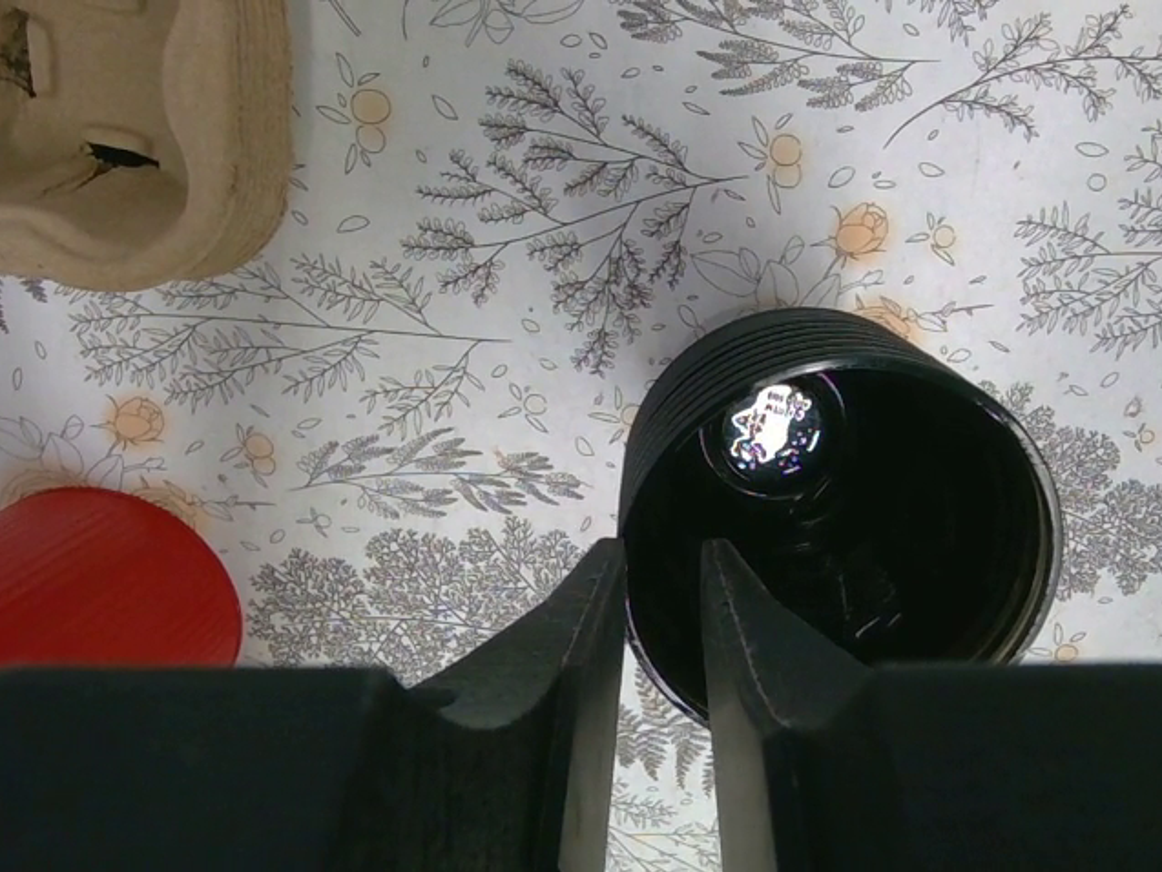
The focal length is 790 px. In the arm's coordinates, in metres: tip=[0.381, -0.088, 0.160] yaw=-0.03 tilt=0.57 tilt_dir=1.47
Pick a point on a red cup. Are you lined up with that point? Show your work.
Red cup: at (81, 582)
Going straight down, the gripper lands at: (653, 377)
Error right in the picture: about -0.188 m
Error up in the picture: about -0.057 m
Picture right, in the arm's axes = (cos(yaw), sin(yaw)) = (cos(-0.03), sin(-0.03)) = (1.000, -0.030)
Picture up, in the arm's axes = (-sin(yaw), cos(yaw)) = (0.030, 1.000)
Move = error right * picture right + error up * picture up = -0.188 * (1.000, -0.030) + (-0.057) * (0.030, 1.000) = (-0.190, -0.051) m
Goal = tip + move = (0.381, -0.088) + (-0.190, -0.051) = (0.191, -0.139) m
Distance to move = sqrt((-0.190)^2 + (-0.051)^2) = 0.197 m
Lined up (within 0.02 m)? 0.197 >= 0.02, so no
